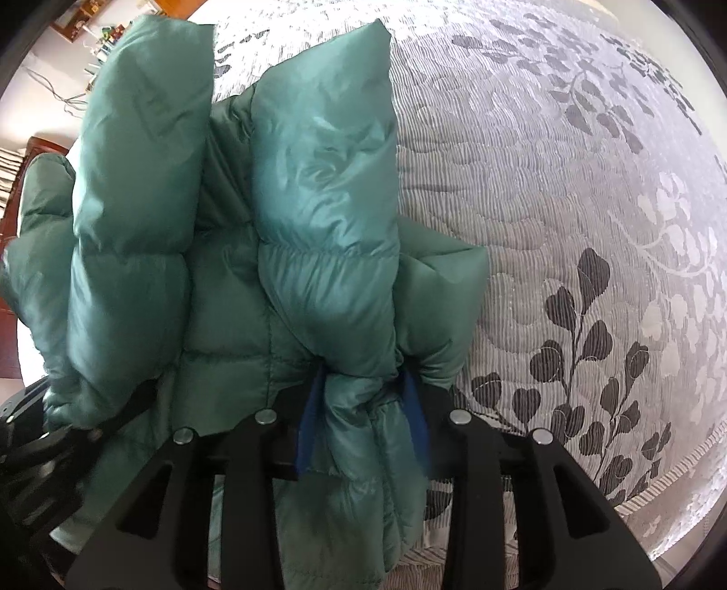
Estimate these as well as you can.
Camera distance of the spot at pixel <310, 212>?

I'd say 8.9 cm.

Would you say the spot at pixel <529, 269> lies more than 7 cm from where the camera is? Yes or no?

yes

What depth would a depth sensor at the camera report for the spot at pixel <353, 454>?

10.1 cm from the camera.

